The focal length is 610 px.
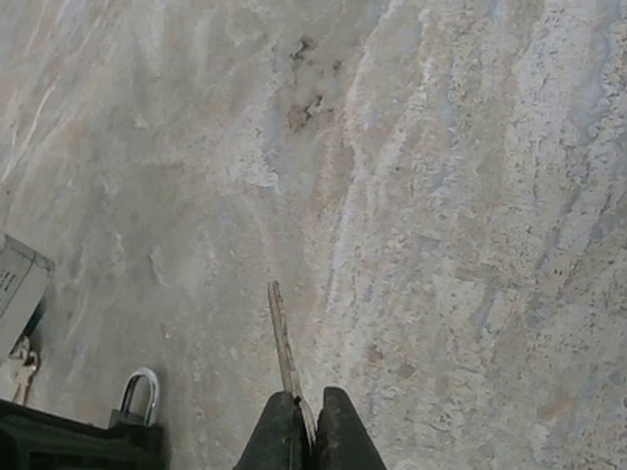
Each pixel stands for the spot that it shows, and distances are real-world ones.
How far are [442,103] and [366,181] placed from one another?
0.04 meters

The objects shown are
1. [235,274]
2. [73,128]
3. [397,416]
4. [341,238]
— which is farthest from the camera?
[73,128]

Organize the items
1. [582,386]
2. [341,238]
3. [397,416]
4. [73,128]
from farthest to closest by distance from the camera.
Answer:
[73,128]
[341,238]
[397,416]
[582,386]

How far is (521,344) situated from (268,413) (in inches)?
4.55

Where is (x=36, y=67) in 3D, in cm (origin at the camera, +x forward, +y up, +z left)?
(46.7, 13.2, 21.9)

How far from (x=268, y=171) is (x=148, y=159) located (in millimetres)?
96

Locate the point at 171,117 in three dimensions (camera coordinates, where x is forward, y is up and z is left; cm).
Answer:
(32.5, 6.4, 7.7)

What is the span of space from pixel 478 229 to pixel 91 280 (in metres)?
0.23

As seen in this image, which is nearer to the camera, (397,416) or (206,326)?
(397,416)

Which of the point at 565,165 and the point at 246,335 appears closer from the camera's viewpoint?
the point at 565,165

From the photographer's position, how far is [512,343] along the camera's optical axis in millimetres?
181

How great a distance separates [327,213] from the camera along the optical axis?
9.38 inches

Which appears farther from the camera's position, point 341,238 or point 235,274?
point 235,274

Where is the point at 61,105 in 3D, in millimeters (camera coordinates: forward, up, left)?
(420, 92, 178)

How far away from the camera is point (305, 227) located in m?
0.24

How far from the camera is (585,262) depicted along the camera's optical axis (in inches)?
6.81

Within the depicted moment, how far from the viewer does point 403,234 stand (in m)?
0.21

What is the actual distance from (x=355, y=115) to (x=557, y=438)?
13.4cm

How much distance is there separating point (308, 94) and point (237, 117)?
1.74 inches

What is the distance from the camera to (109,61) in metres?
0.39

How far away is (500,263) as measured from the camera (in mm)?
189

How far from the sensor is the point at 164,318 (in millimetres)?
287

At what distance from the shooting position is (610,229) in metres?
0.17
